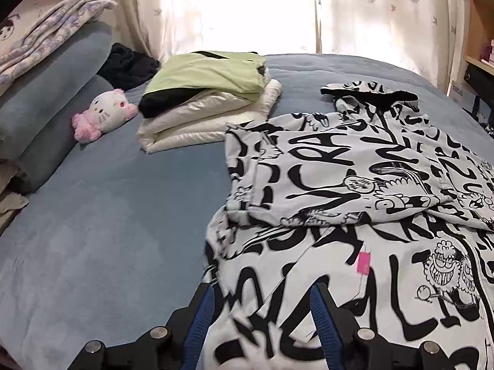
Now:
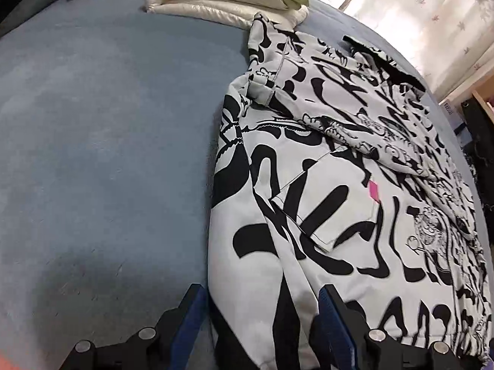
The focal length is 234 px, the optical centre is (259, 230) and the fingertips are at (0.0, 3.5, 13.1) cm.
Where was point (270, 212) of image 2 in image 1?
[245, 328]
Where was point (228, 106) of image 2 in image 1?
[206, 253]
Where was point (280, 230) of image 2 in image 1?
[253, 340]
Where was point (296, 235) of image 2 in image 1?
[275, 337]
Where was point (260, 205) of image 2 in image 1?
[236, 325]
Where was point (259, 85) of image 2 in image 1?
[234, 212]
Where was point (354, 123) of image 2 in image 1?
[337, 196]
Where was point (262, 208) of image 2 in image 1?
[238, 327]
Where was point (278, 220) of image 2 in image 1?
[254, 332]
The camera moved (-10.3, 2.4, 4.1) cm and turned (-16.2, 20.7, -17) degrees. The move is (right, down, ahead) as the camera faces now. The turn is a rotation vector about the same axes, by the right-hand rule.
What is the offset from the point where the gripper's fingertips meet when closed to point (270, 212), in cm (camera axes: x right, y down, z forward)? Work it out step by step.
In image 1: (245, 328)
Lens distortion: small
Without the rotation = (245, 328) rotated by (16.2, -20.7, 17) degrees = (139, 242)
Parallax in x = 139 - 270 = -131 px
Pixels from centre = 139 - 259 = -120 px
Depth = (focal length × move right - pixels from centre × move ahead) / parallax = (234 × (-10.3) - (-120) × 4.1) / (-131) = (-2410.2 - (-492)) / (-131) = -1918.2 / (-131) = 14.6 cm
Right of the camera = (x - centre x) × depth / focal length = (270 - 259) × 14.6 / 234 = 0.7 cm
Down from the camera = (y - centre y) × depth / focal length = (212 - 230) × 14.6 / 234 = -1.1 cm
Offset = (right, down, depth) - fingertips = (0.7, -1.1, 14.6) - (0.0, 3.5, 13.1) = (0.7, -4.6, 1.5) cm
Between the fingers? no
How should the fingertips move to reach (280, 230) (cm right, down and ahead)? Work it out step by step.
In image 1: (253, 340)
Lens distortion: small
Without the rotation = (253, 340) rotated by (16.2, -20.7, 17) degrees = (145, 255)
Parallax in x = 145 - 280 = -135 px
Pixels from centre = 145 - 259 = -114 px
Depth = (focal length × move right - pixels from centre × move ahead) / parallax = (234 × (-10.3) - (-114) × 4.1) / (-135) = (-2410.2 - (-467.4)) / (-135) = -1942.8 / (-135) = 14.4 cm
Right of the camera = (x - centre x) × depth / focal length = (280 - 259) × 14.4 / 234 = 1.3 cm
Down from the camera = (y - centre y) × depth / focal length = (230 - 230) × 14.4 / 234 = 0.0 cm
Offset = (right, down, depth) - fingertips = (1.3, 0.0, 14.4) - (0.0, 3.5, 13.1) = (1.3, -3.5, 1.3) cm
Between the fingers? no
